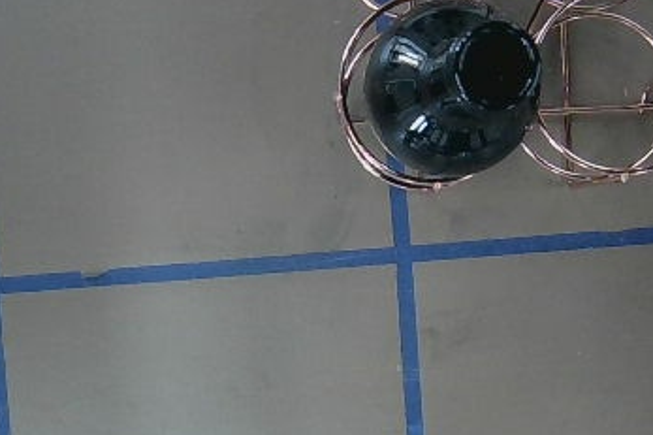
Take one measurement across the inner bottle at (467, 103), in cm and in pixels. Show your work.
Physical size ≈ 7.0 cm
Edge pixels: (390, 26), (513, 149)
Apparent size = √((513 − 390)² + (149 − 26)²) = 174 px
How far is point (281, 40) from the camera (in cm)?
51.0
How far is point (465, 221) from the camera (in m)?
0.52
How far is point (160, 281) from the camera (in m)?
0.52
